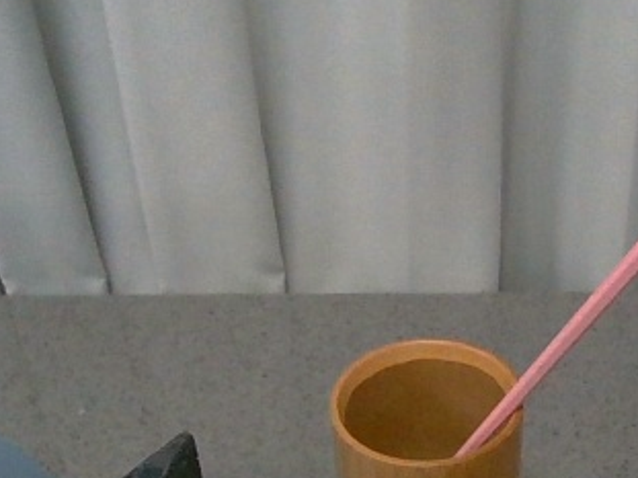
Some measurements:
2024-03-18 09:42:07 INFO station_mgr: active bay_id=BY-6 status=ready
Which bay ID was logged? The bay ID is BY-6.
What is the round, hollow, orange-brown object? It is a cup.
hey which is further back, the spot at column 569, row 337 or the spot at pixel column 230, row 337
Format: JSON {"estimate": "spot at pixel column 230, row 337"}
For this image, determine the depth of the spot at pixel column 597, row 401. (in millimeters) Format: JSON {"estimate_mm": 515}
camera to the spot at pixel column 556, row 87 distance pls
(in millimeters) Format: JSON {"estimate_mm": 593}
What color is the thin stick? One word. Pink
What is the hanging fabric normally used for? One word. Covering
